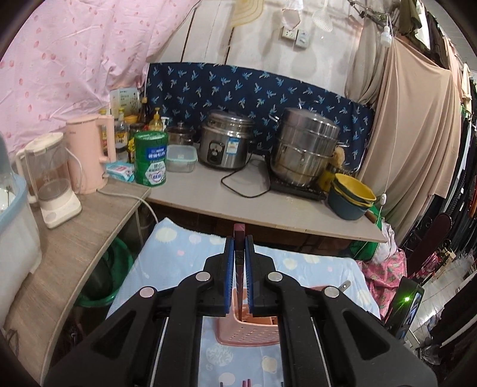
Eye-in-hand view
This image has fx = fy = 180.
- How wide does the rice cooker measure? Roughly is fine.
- Somewhere near 23 cm.
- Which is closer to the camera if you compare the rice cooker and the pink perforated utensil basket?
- The pink perforated utensil basket sits closer.
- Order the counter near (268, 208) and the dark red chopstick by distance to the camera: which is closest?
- It looks like the dark red chopstick is nearer.
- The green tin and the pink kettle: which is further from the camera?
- The green tin, by depth.
